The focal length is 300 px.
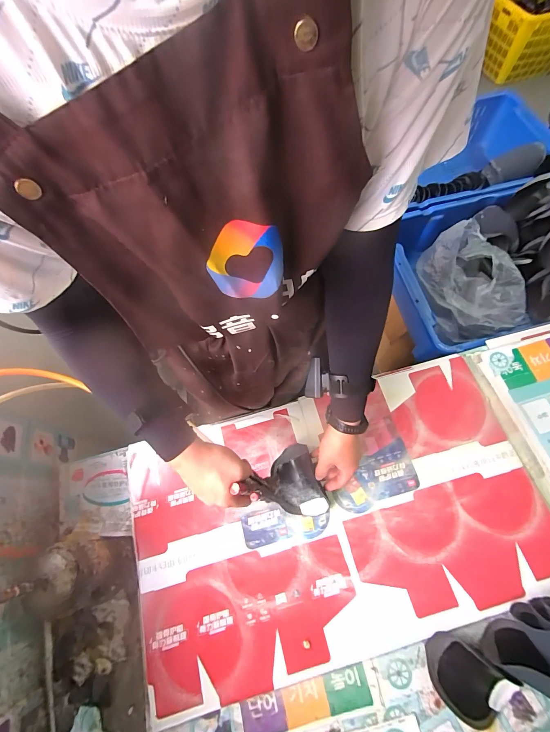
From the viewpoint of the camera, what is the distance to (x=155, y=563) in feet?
1.959

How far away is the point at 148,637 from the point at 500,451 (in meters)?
0.785

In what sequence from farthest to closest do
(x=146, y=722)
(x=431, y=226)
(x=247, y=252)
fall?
(x=431, y=226) > (x=146, y=722) > (x=247, y=252)

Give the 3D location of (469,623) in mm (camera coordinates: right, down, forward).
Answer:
(344, 456, 536)

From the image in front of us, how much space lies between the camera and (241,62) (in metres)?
0.170

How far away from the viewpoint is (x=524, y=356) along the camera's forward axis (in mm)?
713

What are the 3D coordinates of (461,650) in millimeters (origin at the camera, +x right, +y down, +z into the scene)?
(314, 479, 511)

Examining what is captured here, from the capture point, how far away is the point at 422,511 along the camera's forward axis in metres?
0.606

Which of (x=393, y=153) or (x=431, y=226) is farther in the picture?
(x=431, y=226)

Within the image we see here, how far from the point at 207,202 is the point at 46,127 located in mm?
94

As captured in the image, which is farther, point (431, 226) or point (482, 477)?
point (431, 226)

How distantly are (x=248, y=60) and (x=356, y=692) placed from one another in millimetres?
830

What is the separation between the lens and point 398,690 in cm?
52.4

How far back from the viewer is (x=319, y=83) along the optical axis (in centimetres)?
18.1

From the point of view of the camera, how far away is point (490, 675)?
1.620ft

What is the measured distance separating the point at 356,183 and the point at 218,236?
123 mm

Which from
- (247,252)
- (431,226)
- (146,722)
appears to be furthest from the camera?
(431,226)

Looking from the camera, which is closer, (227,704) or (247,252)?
(247,252)

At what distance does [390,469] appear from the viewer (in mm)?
630

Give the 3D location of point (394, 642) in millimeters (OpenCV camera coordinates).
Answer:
(211, 488, 535)

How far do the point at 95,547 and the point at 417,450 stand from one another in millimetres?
655

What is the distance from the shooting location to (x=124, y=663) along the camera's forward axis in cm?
55.4

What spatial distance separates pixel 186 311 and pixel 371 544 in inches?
22.24
